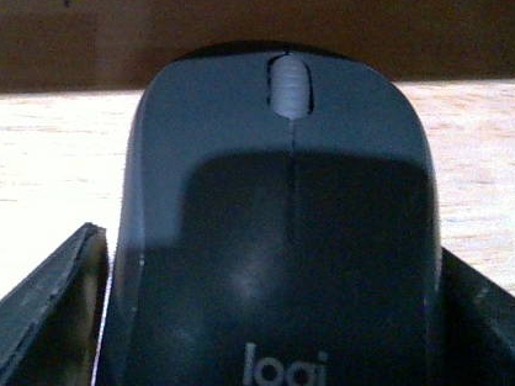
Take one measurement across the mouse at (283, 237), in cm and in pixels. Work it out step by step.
Real size ~ 5.5 cm
Endpoints: (119, 236), (439, 239)
Size in the image = sqrt((439 - 119)**2 + (239 - 236)**2) = 320 px
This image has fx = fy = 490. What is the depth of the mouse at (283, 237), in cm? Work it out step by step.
Distance from the camera = focal length * real size / size in the image = 490 * 5.5 / 320 = 8.4 cm
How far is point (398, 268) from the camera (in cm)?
7.9
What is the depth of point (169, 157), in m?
0.09
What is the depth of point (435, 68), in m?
0.12
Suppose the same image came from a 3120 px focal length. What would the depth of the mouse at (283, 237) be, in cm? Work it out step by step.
Distance from the camera = focal length * real size / size in the image = 3120 * 5.5 / 320 = 53.6 cm
